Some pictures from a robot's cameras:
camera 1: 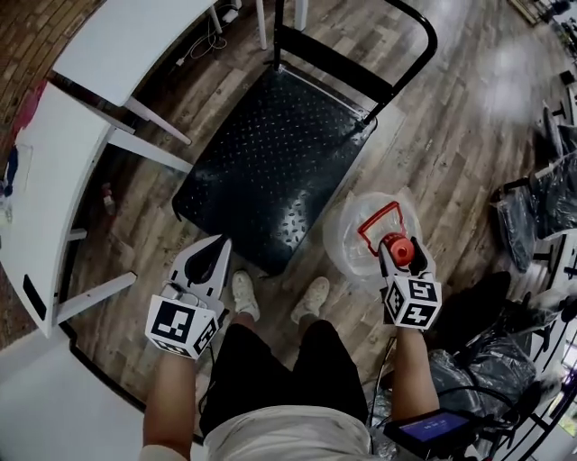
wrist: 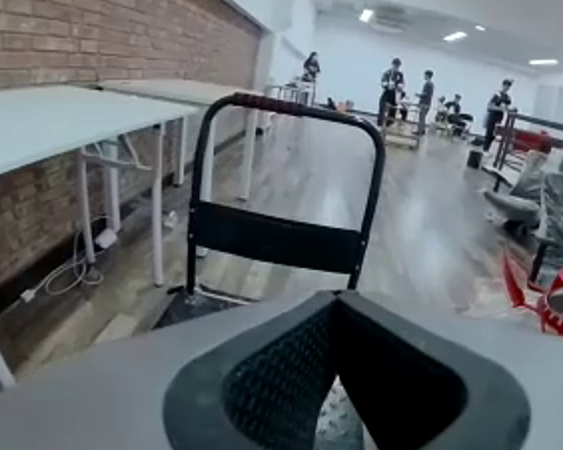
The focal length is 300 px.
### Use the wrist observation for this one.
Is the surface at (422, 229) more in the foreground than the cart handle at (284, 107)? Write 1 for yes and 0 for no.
0

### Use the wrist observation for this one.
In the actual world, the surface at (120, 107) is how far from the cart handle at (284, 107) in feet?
They're about 1.6 feet apart.

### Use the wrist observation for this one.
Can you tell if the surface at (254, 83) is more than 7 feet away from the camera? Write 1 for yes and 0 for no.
1

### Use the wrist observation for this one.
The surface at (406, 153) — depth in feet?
Estimated at 13.6 feet.

